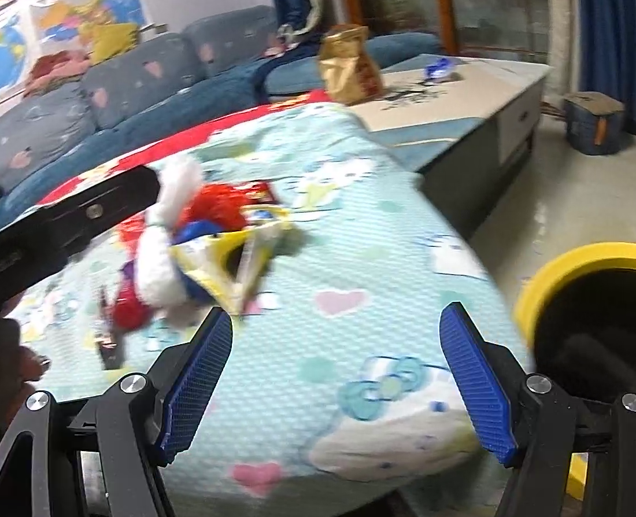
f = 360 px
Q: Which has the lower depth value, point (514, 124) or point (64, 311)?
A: point (64, 311)
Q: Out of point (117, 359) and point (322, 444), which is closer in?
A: point (322, 444)
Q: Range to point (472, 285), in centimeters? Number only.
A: 23.2
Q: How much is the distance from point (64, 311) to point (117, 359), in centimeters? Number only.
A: 12.8
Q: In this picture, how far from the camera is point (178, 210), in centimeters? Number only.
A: 29.1
